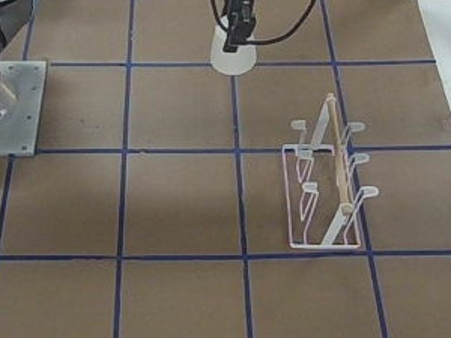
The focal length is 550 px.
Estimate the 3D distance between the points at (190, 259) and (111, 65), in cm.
51.6
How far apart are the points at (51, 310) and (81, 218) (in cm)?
19.1
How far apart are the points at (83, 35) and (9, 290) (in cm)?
64.6
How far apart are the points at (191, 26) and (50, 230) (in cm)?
61.3
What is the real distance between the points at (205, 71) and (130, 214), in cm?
40.2
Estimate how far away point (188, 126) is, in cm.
121.8
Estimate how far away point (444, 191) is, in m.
1.128
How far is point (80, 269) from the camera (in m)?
1.054
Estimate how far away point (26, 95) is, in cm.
123.7
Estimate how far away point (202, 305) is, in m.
1.018
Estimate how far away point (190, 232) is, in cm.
109.0
